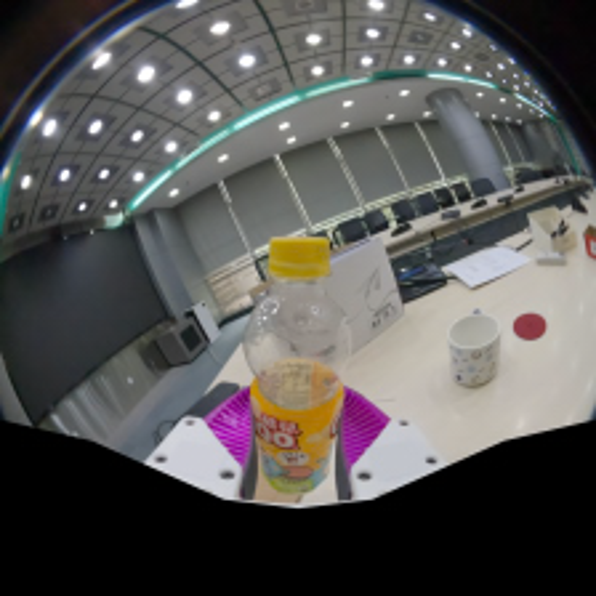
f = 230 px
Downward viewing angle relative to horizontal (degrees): 13
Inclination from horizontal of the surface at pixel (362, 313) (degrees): 87
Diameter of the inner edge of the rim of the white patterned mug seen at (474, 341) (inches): 4
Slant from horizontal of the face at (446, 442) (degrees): 0
